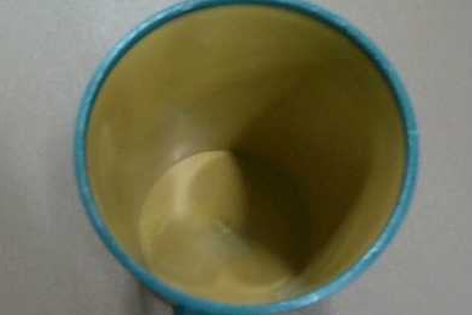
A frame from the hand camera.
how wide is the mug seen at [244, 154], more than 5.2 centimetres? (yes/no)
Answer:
Yes.
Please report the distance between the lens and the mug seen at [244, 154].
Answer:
It's 8.3 inches away.
